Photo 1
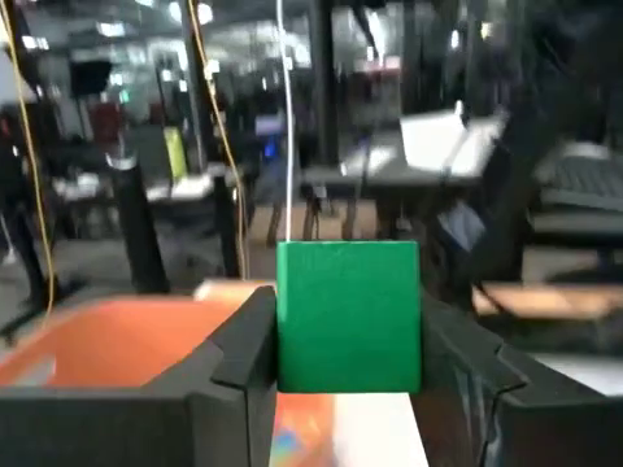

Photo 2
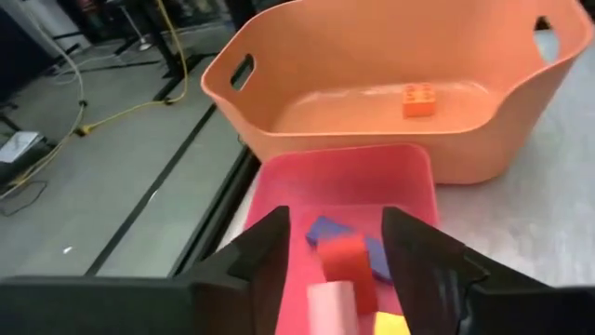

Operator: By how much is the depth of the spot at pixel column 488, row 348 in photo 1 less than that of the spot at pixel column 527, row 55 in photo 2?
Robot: 0.18 metres.
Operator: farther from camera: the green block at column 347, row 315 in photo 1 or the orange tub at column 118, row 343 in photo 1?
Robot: The orange tub.
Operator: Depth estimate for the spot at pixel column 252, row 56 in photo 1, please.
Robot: Approx. 3.27 metres.
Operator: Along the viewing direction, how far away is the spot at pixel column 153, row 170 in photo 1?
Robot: Approx. 2.21 metres.
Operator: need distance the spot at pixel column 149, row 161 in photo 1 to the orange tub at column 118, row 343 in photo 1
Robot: Approx. 1.99 metres.
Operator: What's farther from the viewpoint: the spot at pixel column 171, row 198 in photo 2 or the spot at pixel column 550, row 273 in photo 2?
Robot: The spot at pixel column 171, row 198 in photo 2.
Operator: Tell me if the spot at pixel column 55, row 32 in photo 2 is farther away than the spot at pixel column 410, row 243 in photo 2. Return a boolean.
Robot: True
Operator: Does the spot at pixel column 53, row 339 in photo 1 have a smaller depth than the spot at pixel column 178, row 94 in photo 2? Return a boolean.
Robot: True
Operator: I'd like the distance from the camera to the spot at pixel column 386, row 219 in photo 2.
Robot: Approx. 0.10 metres.
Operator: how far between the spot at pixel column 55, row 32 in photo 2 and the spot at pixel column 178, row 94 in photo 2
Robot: Approx. 2.63 metres.
